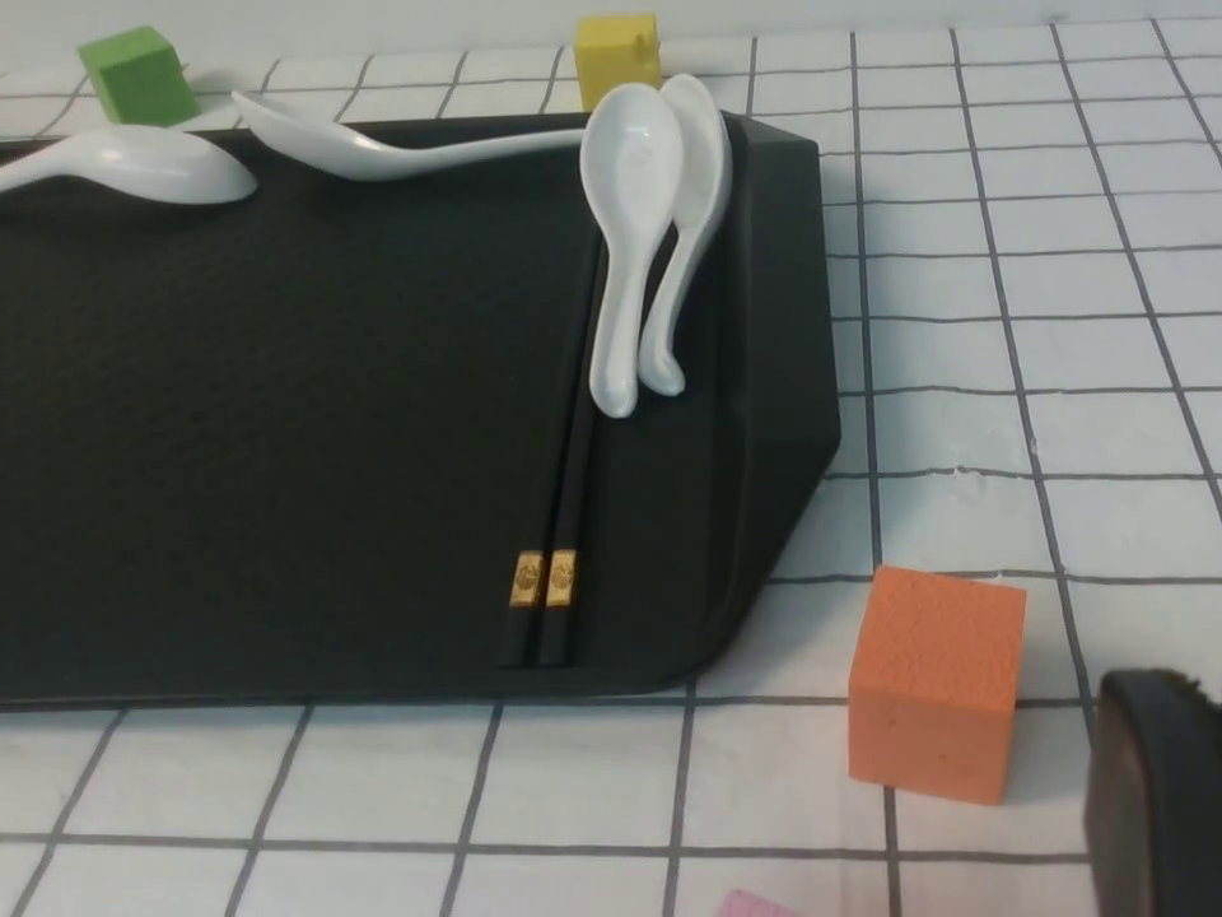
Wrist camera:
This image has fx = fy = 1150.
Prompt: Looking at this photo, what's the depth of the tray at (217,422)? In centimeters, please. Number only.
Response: 37.9

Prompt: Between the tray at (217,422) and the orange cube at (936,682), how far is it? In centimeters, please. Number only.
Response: 25.9

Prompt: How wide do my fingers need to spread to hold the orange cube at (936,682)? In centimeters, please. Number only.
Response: 3.5

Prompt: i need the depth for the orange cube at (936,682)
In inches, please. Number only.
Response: 9.6

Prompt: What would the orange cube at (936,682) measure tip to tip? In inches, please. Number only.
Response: 2.0

